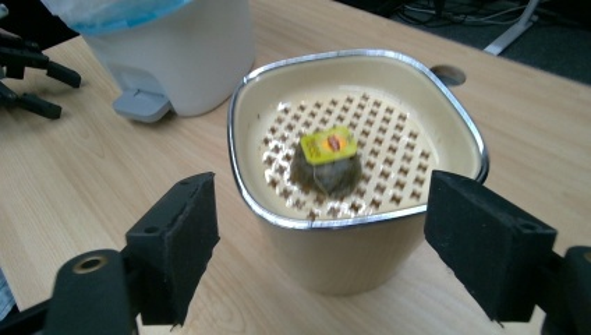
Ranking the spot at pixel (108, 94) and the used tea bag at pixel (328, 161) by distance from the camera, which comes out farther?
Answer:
spot at pixel (108, 94)
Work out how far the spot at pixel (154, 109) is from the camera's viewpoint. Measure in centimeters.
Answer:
35.1
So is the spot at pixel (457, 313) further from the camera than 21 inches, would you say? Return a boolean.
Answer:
False
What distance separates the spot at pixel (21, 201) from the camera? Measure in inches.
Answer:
12.5
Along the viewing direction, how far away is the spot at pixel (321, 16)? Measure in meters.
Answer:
0.534
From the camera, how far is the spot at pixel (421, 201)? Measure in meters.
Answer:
0.168
